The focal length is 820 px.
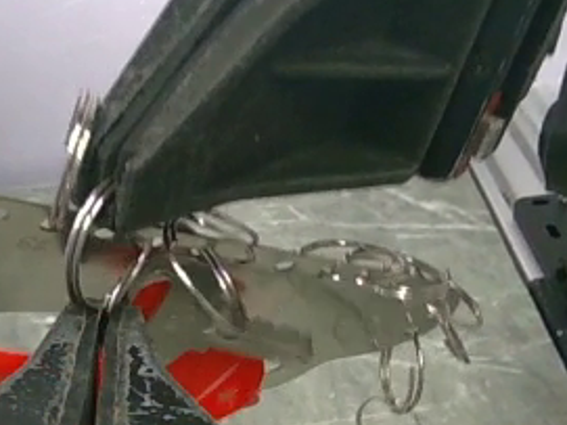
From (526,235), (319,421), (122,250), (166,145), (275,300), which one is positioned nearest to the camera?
(166,145)

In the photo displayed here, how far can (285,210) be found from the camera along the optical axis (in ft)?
2.14

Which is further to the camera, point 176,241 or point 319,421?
point 319,421

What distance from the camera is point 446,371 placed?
495 mm

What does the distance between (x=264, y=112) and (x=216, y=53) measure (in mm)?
17

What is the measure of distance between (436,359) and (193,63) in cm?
40.5

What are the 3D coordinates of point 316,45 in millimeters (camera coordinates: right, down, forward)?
(5, -29, 144)

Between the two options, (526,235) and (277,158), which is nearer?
(277,158)

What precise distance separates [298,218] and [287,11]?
0.51 m

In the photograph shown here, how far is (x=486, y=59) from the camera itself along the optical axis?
0.567ft

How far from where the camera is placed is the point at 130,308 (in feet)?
0.44

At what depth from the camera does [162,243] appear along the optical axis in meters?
0.15

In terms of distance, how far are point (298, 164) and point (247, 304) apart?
2.9 cm

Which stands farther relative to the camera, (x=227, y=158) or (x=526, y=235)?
(x=526, y=235)

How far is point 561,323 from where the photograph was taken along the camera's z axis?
0.52 m

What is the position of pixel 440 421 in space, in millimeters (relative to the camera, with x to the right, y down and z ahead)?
(84, 114, 463)

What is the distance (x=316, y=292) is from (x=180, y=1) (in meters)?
0.07

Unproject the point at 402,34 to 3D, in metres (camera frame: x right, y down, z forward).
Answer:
(0.023, -0.035, 0.166)

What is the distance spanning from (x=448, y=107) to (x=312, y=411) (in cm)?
32.9

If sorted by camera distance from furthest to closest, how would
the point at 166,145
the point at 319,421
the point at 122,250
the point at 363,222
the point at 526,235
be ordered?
the point at 363,222 → the point at 526,235 → the point at 319,421 → the point at 122,250 → the point at 166,145

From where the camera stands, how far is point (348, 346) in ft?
0.58

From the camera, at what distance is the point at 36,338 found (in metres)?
0.55

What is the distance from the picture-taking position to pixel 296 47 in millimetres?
139
